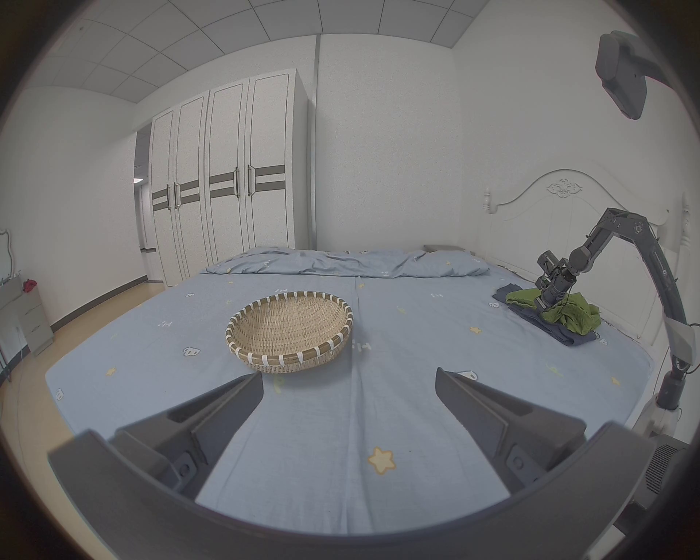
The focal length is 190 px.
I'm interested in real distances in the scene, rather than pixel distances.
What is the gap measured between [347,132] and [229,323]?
196.3 centimetres

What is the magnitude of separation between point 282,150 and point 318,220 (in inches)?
30.70

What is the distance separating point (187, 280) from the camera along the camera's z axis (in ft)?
2.700

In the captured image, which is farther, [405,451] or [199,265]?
[199,265]

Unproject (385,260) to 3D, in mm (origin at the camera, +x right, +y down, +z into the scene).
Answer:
(184, -107, 981)

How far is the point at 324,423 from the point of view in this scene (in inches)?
9.28

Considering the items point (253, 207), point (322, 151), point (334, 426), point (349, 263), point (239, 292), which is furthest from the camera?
point (322, 151)

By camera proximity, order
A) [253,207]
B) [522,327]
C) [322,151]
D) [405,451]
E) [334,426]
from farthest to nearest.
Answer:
1. [322,151]
2. [253,207]
3. [522,327]
4. [334,426]
5. [405,451]

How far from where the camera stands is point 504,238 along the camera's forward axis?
1.117m

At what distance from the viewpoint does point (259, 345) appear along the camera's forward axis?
1.293 ft

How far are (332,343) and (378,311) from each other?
292mm

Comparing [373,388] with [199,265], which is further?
[199,265]

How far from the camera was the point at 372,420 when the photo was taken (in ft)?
0.798

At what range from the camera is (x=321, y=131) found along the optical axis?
154.7 cm

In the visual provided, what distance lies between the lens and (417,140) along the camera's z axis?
1.573 metres

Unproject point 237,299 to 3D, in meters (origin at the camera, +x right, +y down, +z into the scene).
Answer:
(-0.412, 0.069, 0.627)

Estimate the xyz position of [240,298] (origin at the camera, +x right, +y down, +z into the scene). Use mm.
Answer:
(-407, 65, 644)

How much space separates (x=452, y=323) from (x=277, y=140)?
1566 mm

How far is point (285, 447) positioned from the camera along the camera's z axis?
0.631ft

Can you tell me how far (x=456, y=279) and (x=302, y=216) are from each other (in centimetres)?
133.9

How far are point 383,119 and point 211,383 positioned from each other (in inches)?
88.35

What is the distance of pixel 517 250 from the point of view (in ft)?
3.250
